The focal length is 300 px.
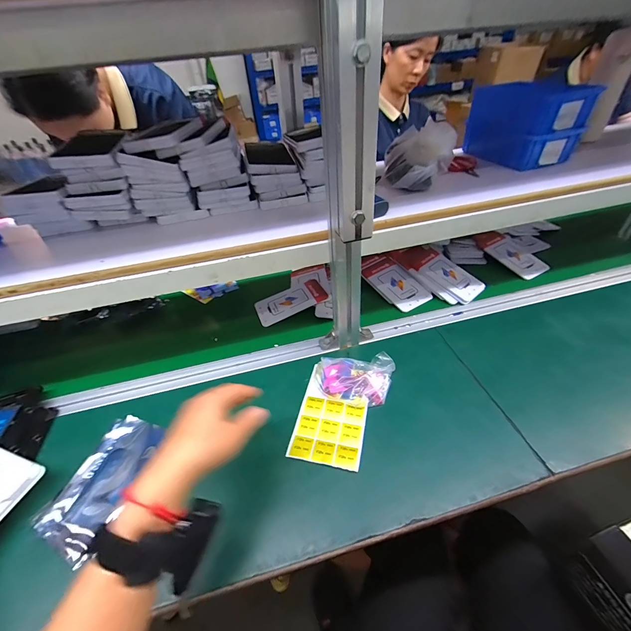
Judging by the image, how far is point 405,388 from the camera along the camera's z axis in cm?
50.6

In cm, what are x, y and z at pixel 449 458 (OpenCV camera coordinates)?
(18.9, 20.1, 42.0)

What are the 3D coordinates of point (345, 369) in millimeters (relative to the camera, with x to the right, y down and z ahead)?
(52, 95, 522)

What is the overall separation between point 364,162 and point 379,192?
0.954 ft

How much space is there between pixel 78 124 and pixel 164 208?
350 millimetres

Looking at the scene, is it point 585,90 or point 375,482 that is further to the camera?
point 585,90

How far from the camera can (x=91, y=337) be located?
647 millimetres

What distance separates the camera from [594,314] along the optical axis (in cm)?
58.3

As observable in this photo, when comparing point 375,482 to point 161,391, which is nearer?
point 375,482

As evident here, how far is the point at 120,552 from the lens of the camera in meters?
0.241

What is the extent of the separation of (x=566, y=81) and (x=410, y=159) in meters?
1.259

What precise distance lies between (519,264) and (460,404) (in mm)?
429

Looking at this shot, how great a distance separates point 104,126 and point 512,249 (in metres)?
1.019

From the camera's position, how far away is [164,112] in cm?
74.4

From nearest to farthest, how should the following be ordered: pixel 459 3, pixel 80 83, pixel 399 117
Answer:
1. pixel 459 3
2. pixel 80 83
3. pixel 399 117

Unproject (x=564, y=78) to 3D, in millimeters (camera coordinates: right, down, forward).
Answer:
(1019, -968, 1220)

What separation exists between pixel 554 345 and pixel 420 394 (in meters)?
0.298

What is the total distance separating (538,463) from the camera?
399 millimetres

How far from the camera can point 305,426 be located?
0.462 metres

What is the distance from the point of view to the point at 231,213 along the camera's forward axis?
1.792 feet

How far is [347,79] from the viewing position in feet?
0.908

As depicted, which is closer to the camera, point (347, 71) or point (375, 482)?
point (347, 71)

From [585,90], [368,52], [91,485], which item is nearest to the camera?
[368,52]
